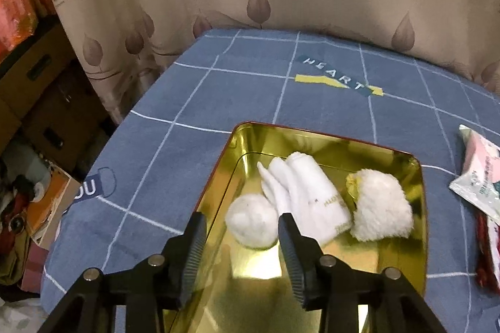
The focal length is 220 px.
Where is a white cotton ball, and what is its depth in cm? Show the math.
Pixel: (250, 219)
Opposite edges: (251, 193), (251, 248)
Apparent size = 248 - 193 = 55 px
Actual size ~ 4.2 cm
Depth = focal length * actual size / apparent size = 220 * 4.2 / 55 = 16.8 cm
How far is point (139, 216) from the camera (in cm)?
20.8
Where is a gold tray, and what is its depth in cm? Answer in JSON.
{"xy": [242, 326], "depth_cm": 13.9}
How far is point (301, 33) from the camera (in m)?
0.383
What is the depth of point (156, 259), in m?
0.076
